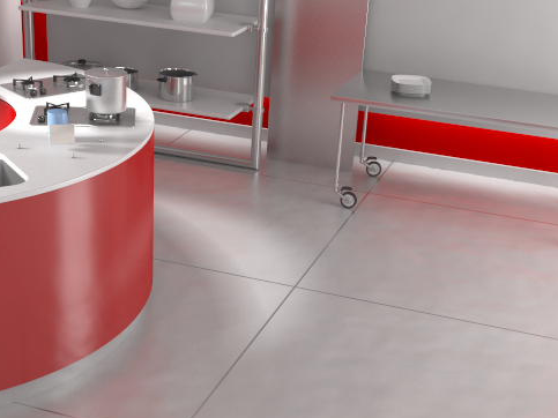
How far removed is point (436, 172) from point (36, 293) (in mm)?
3676

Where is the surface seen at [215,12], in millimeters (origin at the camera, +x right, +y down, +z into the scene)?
(-419, -1286, 6828)

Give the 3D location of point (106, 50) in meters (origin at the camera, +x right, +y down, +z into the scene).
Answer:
(-1.20, -1.10, 7.17)

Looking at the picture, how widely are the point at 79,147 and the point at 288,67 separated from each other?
2.75 m

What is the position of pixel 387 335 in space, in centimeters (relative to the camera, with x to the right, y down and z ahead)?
(50, 58, 470)

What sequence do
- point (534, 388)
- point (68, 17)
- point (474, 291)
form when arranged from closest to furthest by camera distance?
point (534, 388)
point (474, 291)
point (68, 17)

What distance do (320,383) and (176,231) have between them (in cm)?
173

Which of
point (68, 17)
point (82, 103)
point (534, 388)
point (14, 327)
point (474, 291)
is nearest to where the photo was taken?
point (14, 327)

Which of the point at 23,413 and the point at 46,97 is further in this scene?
the point at 46,97

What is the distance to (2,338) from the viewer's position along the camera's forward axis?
3809 mm

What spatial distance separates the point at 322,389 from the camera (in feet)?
13.8

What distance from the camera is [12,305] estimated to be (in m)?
3.79

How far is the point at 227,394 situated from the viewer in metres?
4.13

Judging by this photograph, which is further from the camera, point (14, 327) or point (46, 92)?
point (46, 92)

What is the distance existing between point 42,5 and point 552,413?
4245 millimetres

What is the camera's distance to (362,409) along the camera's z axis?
4.09m

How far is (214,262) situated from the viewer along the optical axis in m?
5.34

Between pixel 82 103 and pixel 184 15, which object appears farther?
pixel 184 15

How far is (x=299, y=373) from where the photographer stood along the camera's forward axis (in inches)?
170

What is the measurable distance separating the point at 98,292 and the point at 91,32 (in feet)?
11.3

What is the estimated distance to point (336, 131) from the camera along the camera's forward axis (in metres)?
6.75

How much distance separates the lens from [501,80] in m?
6.38

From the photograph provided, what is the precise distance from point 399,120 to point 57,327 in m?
3.60
